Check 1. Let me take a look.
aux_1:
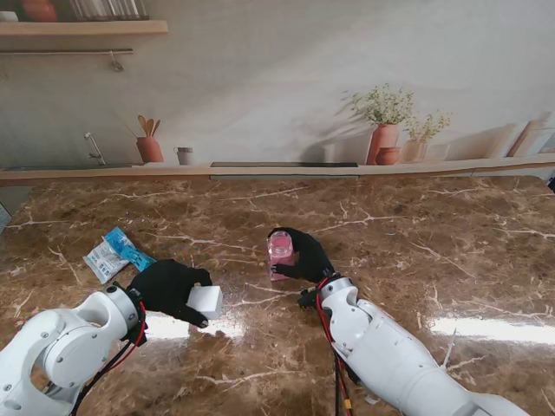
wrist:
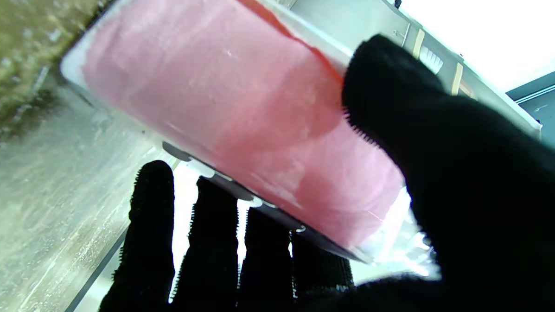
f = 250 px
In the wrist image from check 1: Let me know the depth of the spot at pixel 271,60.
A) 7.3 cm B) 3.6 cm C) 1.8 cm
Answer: A) 7.3 cm
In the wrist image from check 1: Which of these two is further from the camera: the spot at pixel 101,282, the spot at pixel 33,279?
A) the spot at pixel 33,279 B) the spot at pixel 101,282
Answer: B) the spot at pixel 101,282
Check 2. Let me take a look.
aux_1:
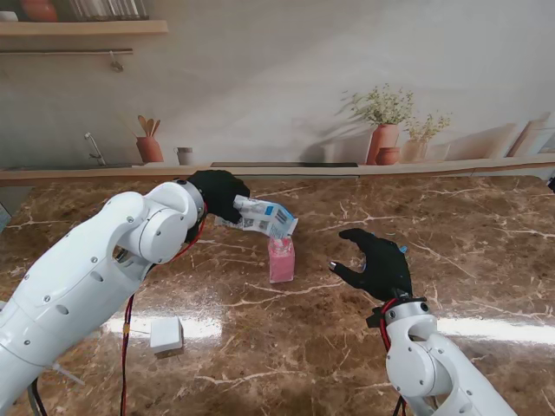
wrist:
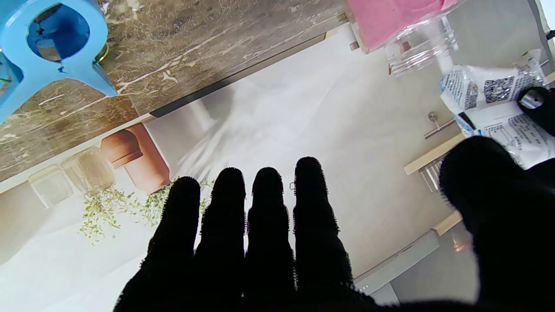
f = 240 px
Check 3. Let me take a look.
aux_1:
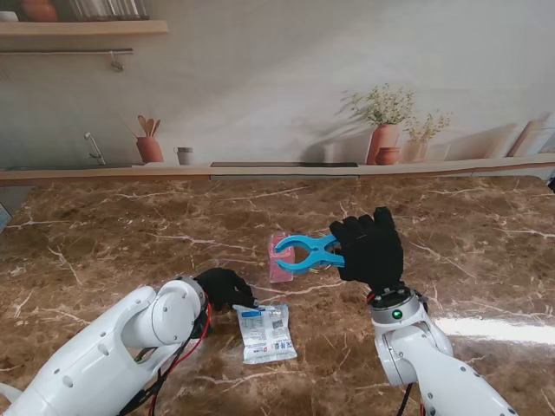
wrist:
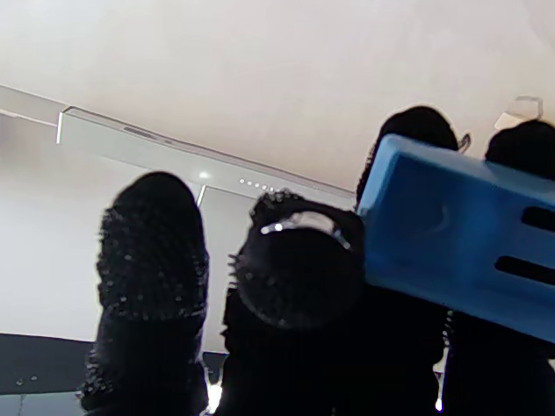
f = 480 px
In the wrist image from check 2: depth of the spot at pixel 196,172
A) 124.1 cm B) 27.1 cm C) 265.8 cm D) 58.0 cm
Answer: D) 58.0 cm
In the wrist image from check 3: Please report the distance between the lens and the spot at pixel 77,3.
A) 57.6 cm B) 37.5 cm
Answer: A) 57.6 cm
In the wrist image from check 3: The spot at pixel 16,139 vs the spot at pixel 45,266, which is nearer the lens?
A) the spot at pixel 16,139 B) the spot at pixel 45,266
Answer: A) the spot at pixel 16,139
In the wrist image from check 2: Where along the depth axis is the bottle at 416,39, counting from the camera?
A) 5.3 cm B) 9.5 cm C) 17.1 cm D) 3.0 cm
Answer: C) 17.1 cm
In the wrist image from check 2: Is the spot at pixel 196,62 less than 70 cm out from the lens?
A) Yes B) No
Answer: A) Yes
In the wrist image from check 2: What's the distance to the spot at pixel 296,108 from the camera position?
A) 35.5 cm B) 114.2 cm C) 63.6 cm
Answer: C) 63.6 cm
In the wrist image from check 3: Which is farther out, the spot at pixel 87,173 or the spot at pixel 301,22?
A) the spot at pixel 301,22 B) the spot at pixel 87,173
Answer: B) the spot at pixel 87,173
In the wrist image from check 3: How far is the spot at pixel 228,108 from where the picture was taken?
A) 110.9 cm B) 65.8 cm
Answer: B) 65.8 cm
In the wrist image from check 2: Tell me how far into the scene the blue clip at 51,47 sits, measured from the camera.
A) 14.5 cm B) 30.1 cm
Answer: A) 14.5 cm
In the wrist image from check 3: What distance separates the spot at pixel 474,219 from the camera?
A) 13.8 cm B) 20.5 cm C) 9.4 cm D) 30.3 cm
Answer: C) 9.4 cm
